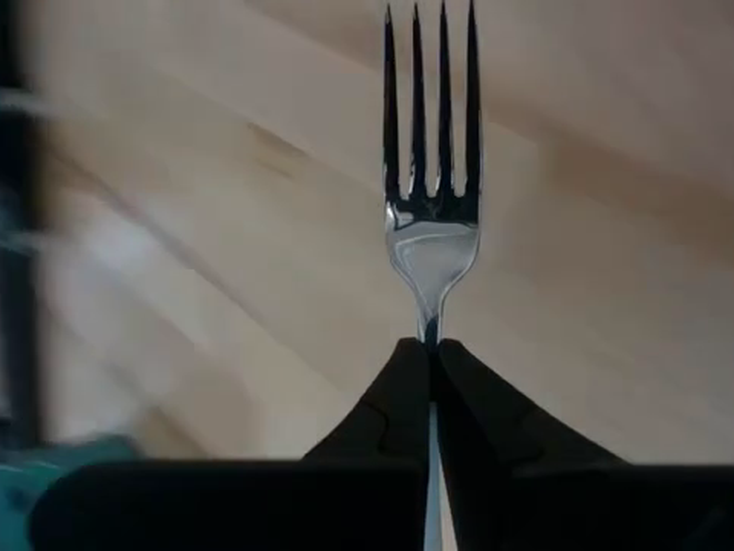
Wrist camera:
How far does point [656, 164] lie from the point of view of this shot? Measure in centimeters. 12.5 cm.
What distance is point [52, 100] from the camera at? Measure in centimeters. 32.6 cm.
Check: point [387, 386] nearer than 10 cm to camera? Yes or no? Yes.
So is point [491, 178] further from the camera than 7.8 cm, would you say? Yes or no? Yes.
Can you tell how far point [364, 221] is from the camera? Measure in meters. 0.191 m.
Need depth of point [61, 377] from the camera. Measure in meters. 0.448 m.
